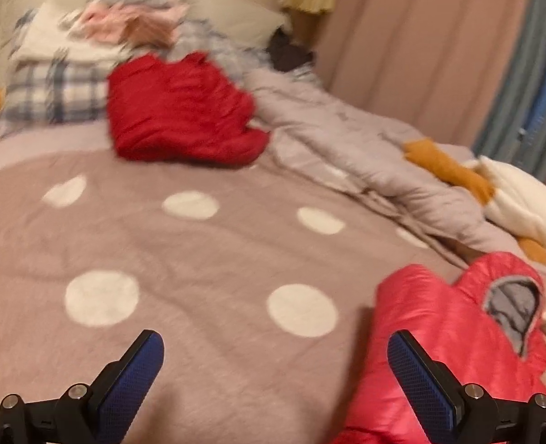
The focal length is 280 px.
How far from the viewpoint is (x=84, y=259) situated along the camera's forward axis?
0.21 m

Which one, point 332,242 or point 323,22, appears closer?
point 332,242

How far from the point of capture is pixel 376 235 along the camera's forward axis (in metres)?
0.40

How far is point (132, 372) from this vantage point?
75 mm

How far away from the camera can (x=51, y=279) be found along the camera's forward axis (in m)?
0.18

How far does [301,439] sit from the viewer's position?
14.3cm

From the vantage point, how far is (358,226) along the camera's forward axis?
0.41 m

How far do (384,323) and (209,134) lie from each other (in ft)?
1.21

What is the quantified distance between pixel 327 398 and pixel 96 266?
0.736 ft

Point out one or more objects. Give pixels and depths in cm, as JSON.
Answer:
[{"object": "grey duvet", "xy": [370, 155], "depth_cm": 60.1}, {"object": "bright pink-red quilted hooded jacket", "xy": [438, 351], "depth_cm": 14.8}, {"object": "dark red garment", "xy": [179, 110], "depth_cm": 42.2}]

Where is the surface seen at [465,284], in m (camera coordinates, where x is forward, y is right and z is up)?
(0.316, 0.270, -0.080)

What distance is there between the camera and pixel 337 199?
46.7 centimetres

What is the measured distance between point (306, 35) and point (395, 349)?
163.0 cm

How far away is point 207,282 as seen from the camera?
0.24m

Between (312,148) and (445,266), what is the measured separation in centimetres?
39.2

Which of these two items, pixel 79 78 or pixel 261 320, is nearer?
pixel 261 320

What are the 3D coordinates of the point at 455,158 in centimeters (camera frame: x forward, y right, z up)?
(63.5, 49.6, 18.8)

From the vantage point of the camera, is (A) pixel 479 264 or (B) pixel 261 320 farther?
(A) pixel 479 264
